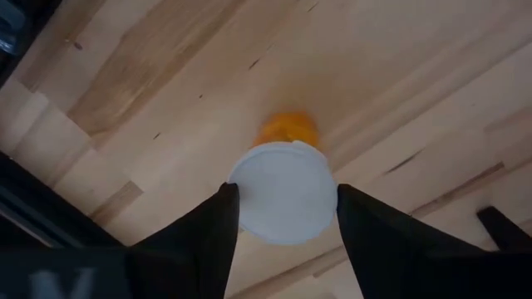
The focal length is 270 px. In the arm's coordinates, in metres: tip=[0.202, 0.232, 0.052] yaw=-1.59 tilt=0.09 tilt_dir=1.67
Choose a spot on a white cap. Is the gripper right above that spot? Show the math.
White cap: at (283, 202)
Going straight down, the gripper lands at: (292, 198)
Offset right in the image: about -0.003 m
Offset up in the image: about 0.002 m
Image right, in the arm's axes = (cos(yaw), sin(yaw)) = (cos(-1.59), sin(-1.59)) = (-0.019, -1.000)
Image up, in the arm's axes = (-sin(yaw), cos(yaw)) = (1.000, -0.019)
Move = offset right * image right + offset up * image up = -0.003 * (-0.019, -1.000) + 0.002 * (1.000, -0.019) = (0.002, 0.003) m
Goal = tip + move = (0.202, 0.232) + (0.002, 0.003) = (0.204, 0.235) m
Length of the move = sqrt(0.002^2 + 0.003^2) = 0.004 m
Lined up (within 0.02 m)? 0.004 < 0.02, so yes
